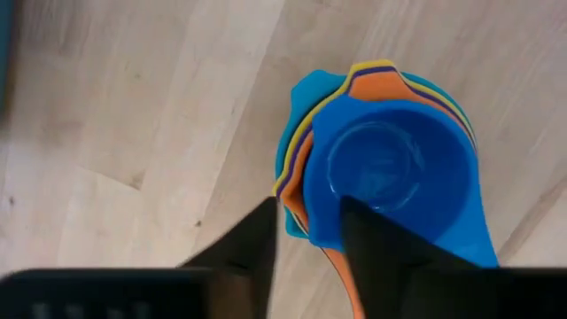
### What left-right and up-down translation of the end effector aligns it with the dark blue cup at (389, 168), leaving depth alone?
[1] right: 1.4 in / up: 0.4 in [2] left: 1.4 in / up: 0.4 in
1

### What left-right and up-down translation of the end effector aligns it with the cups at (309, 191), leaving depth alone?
Left: 0.1 in / up: 0.3 in

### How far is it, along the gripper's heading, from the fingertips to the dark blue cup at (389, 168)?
0.8 in

